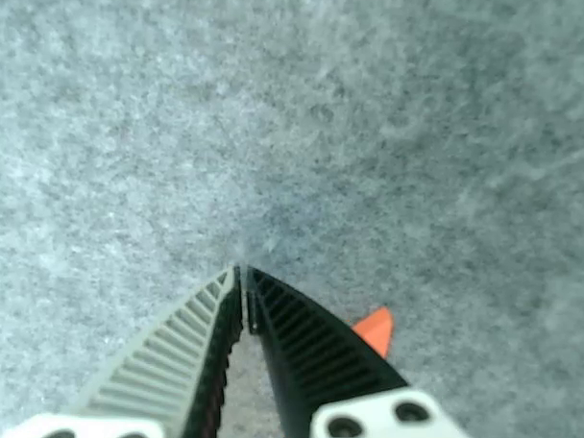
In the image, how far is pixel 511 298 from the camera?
13.0 centimetres

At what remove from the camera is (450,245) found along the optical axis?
4.87 inches

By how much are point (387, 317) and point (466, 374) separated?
3.9cm

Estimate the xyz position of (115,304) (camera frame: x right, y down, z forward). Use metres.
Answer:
(-0.052, 0.025, 0.127)

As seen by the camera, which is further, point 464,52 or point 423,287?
point 423,287

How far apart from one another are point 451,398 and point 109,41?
14.5 centimetres

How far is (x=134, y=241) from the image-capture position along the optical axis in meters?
0.12

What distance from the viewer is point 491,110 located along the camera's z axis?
0.362ft

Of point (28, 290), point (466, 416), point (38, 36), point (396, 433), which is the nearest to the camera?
point (396, 433)

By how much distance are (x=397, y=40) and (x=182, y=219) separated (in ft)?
0.23

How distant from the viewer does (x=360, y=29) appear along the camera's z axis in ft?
0.34

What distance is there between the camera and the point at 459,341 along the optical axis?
0.14 meters

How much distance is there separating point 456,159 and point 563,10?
4.1 centimetres

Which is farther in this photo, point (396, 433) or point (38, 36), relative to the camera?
point (38, 36)

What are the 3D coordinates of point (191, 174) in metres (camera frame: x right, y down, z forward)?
(-0.027, -0.012, 0.115)

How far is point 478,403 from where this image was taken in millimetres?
144

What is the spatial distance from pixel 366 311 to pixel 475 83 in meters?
0.07

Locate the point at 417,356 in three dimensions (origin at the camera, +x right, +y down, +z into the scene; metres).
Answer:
(0.040, 0.044, 0.137)

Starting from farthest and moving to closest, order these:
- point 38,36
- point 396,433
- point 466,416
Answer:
point 466,416
point 38,36
point 396,433

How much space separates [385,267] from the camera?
0.413 feet

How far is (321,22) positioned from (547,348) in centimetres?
11.9

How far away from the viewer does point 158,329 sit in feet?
0.31
